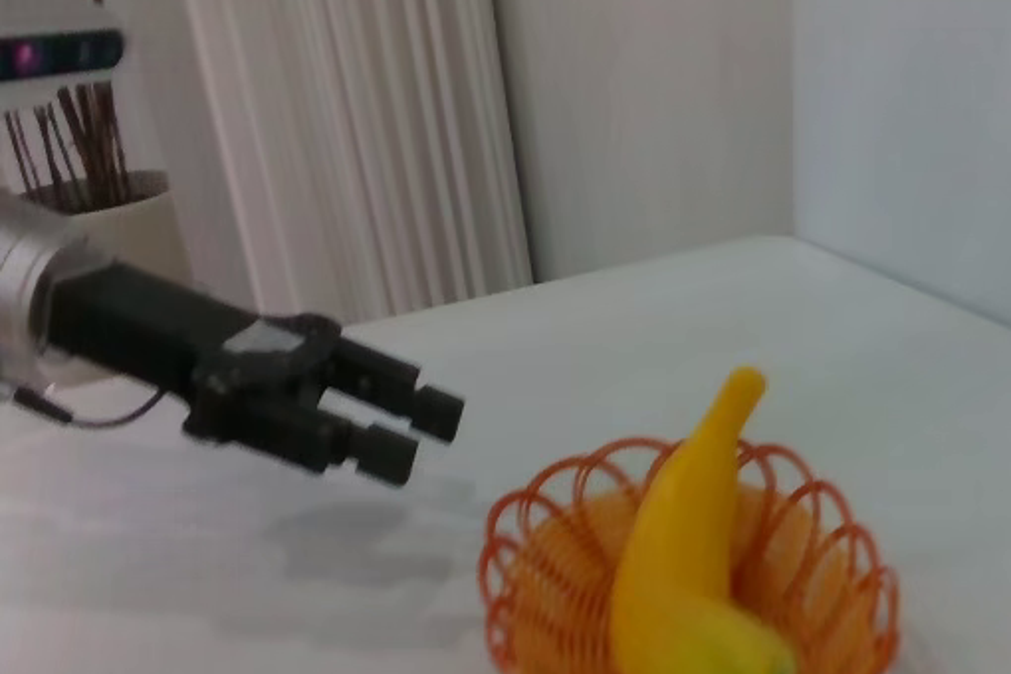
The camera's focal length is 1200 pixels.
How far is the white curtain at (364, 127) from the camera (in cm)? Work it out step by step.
True span ≈ 31.8 cm
Opposite edges: (219, 149), (503, 107)
Apparent span = sqrt((503 - 219)^2 + (149 - 107)^2) = 287 px
Distance = focal length * true span / apparent span = 1200 * 31.8 / 287 = 133.0 cm
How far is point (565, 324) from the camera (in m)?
0.711
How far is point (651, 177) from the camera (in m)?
1.066
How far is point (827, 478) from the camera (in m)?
0.505
